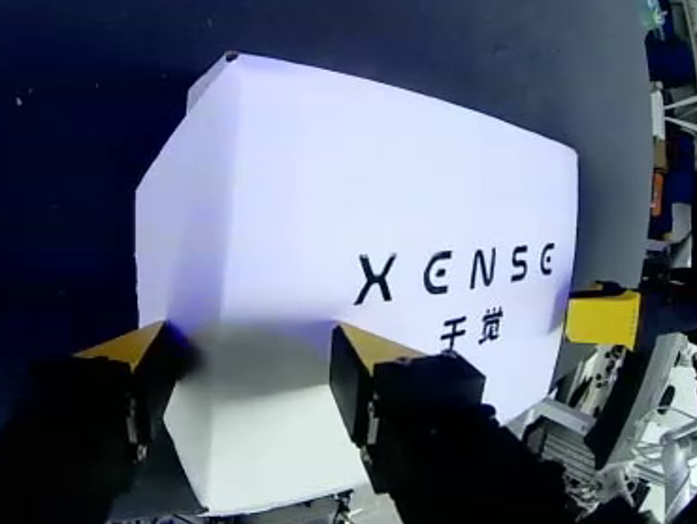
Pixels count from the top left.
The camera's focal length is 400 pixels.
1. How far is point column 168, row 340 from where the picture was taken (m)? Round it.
Its depth is about 0.10 m.
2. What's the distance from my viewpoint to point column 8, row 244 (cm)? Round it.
Looks like 9 cm.
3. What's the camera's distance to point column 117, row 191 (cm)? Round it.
Point column 117, row 191 sits about 11 cm away.
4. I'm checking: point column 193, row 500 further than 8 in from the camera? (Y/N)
N.
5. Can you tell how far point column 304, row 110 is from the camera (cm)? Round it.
That's 10 cm.
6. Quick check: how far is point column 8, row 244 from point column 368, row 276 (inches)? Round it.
That's roughly 4 in.
